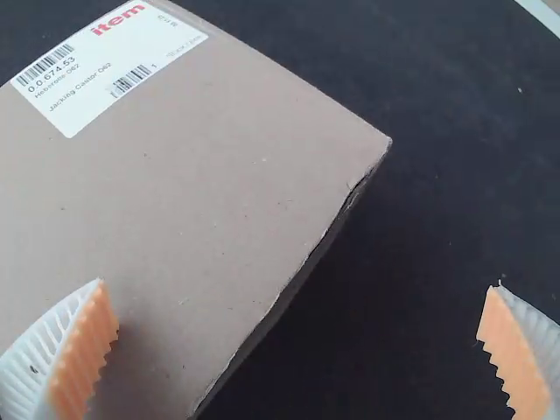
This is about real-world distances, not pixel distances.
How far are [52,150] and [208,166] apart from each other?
62mm

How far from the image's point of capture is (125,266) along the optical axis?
14.4 cm

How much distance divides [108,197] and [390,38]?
0.281 m

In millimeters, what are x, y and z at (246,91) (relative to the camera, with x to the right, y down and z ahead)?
(-23, -52, 192)

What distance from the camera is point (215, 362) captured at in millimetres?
136

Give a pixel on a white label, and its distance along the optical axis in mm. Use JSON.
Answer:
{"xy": [109, 66], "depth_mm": 184}

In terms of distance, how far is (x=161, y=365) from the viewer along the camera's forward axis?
0.132 meters

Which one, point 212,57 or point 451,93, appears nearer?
point 212,57

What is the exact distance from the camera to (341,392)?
205 mm

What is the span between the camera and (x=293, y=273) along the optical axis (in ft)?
0.510

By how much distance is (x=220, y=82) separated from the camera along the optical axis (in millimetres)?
191

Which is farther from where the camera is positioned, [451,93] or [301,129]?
[451,93]

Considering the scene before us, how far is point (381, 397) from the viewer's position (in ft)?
0.683

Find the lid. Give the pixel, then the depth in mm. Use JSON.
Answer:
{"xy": [193, 201], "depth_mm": 161}

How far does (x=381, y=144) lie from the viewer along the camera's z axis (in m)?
0.193

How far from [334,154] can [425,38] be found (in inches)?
9.77

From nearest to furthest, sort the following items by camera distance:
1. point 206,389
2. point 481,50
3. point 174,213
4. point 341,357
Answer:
point 206,389 < point 174,213 < point 341,357 < point 481,50

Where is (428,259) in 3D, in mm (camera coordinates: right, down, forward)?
(69, 22, 255)

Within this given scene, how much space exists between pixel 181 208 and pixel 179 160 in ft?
0.066
